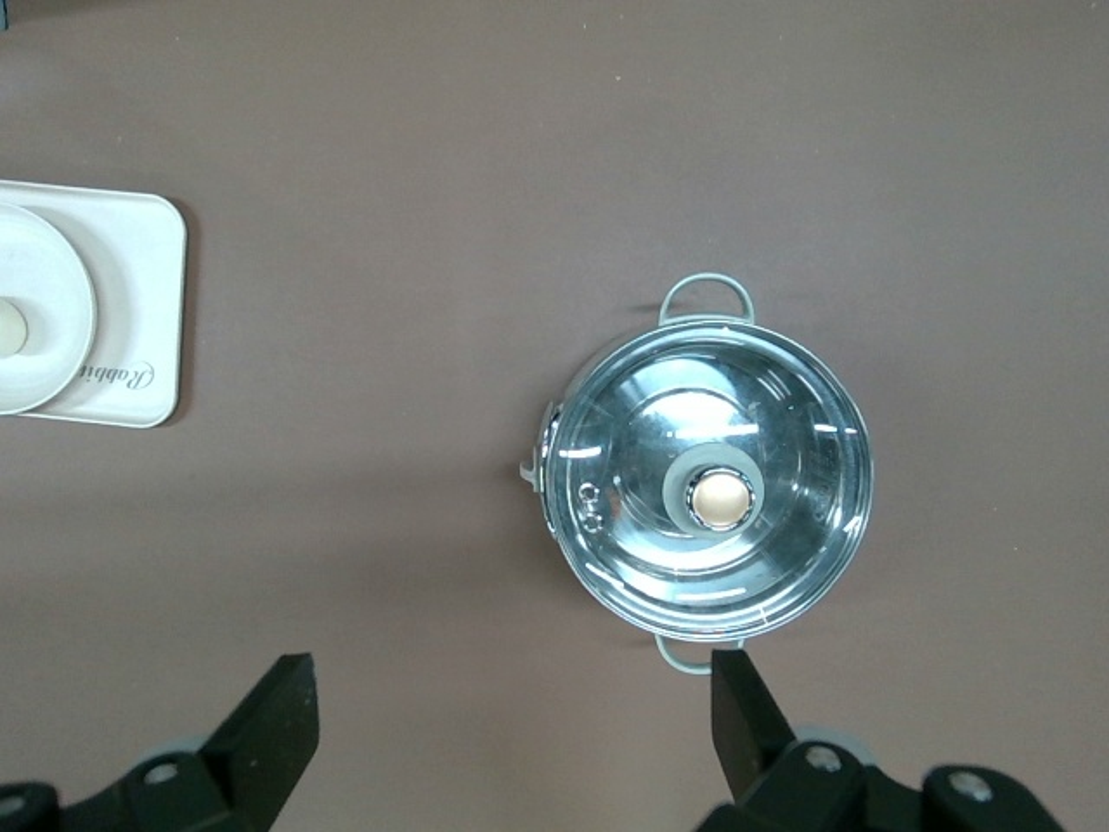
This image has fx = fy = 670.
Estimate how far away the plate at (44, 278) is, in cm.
63.3
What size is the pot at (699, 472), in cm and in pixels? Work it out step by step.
Actual size ~ 24.7 cm
Edge pixels: (591, 362), (822, 594)
Size in the image = sqrt((822 - 591)**2 + (594 - 362)**2) = 327 px
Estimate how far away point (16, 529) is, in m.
0.662
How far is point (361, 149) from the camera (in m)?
0.615
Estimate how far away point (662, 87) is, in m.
0.599
